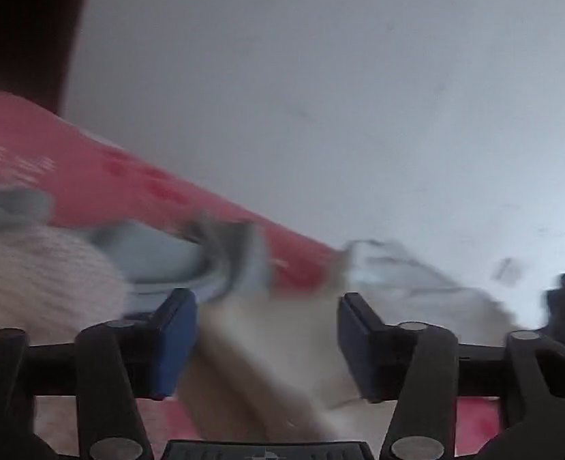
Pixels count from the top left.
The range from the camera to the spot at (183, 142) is 1670 millimetres.
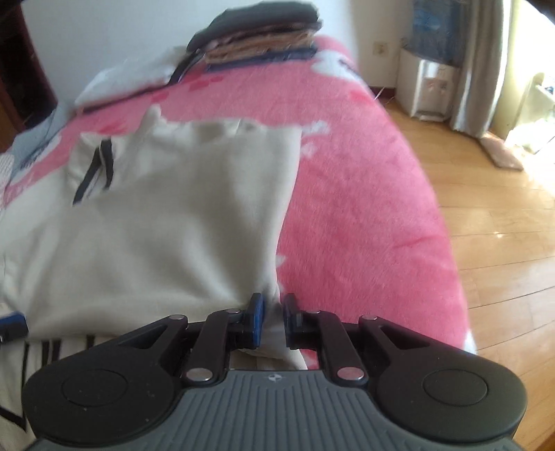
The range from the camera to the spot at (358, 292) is 159 millimetres.
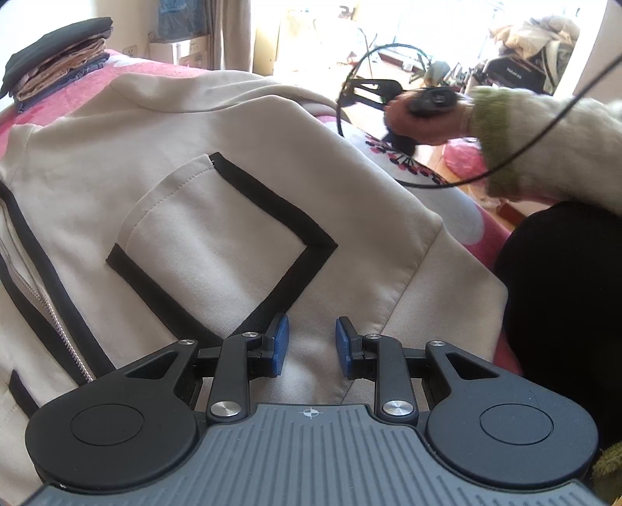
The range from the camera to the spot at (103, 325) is 135 millimetres.
